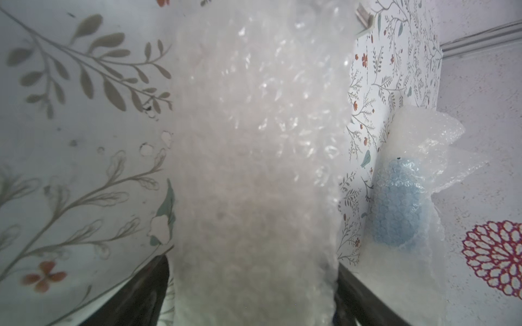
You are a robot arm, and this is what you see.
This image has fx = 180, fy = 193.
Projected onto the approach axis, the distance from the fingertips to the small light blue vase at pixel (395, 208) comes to 136 mm.
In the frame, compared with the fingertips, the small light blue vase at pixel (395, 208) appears higher.
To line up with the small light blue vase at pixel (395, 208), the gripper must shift right.
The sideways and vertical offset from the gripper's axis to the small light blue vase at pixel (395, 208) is 204 mm to the right and 82 mm down.
